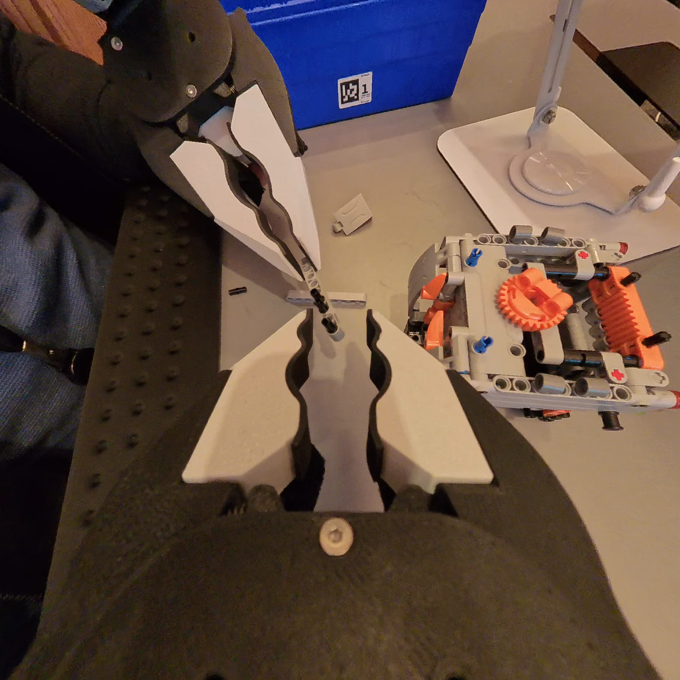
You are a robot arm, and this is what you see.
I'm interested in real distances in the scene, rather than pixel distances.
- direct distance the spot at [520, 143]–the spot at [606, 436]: 31.3 centimeters
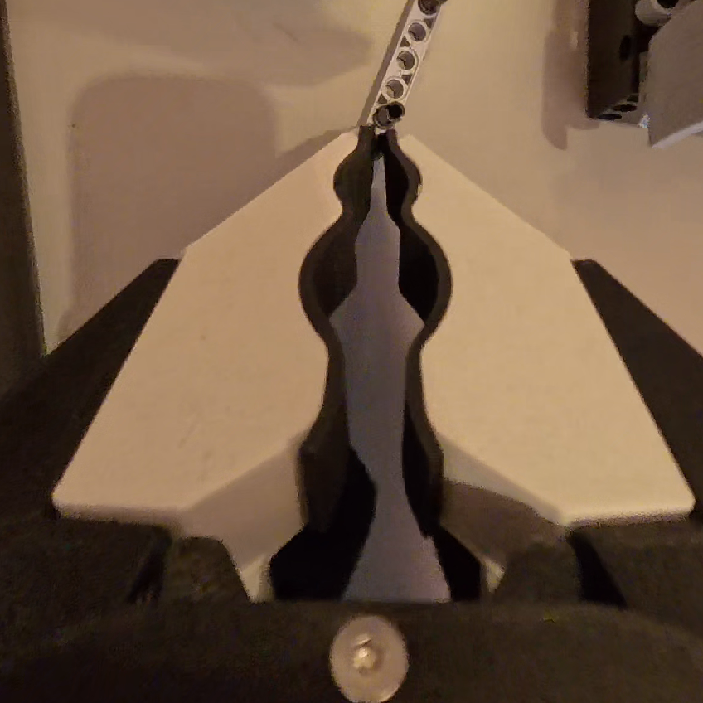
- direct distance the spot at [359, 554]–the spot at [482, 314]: 9.9 centimeters
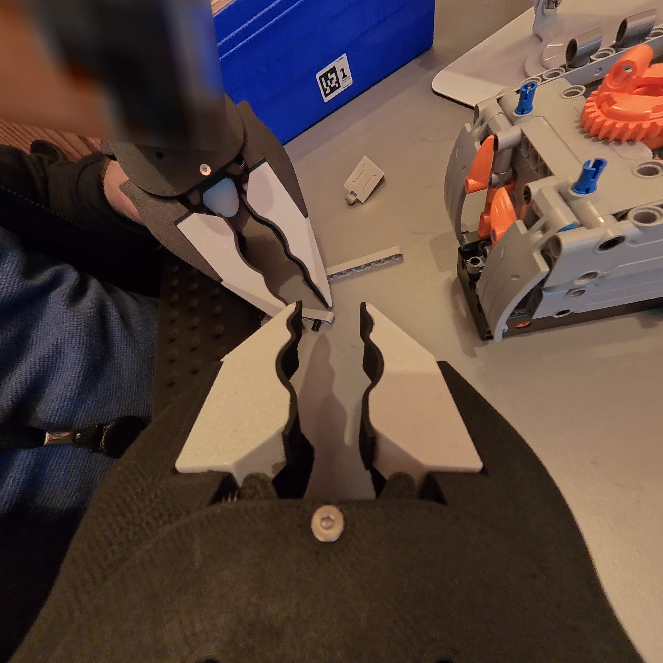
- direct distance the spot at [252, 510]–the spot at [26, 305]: 27.8 centimeters
